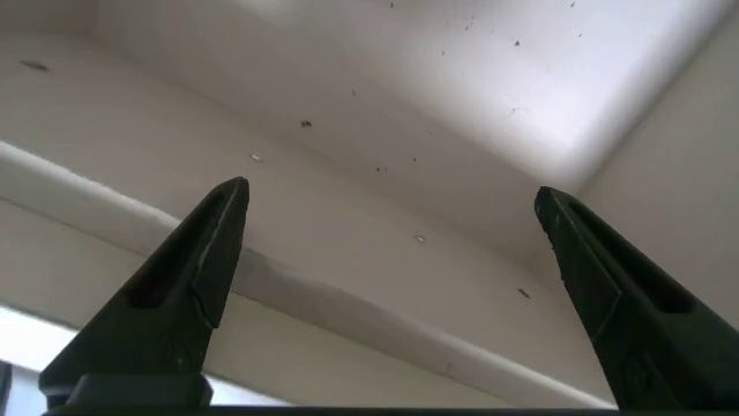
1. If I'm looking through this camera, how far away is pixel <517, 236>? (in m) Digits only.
0.277
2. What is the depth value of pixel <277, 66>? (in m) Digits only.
0.227
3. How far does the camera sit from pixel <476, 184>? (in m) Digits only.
0.263
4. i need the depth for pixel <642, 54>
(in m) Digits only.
0.240
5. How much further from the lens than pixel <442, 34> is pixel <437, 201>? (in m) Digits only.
0.040
